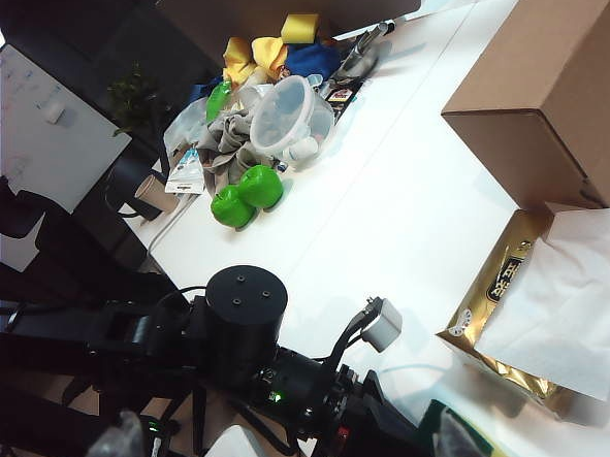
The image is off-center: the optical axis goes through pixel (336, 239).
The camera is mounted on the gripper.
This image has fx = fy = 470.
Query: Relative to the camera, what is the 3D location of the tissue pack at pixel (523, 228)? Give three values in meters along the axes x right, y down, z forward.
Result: [0.153, -0.009, 0.385]
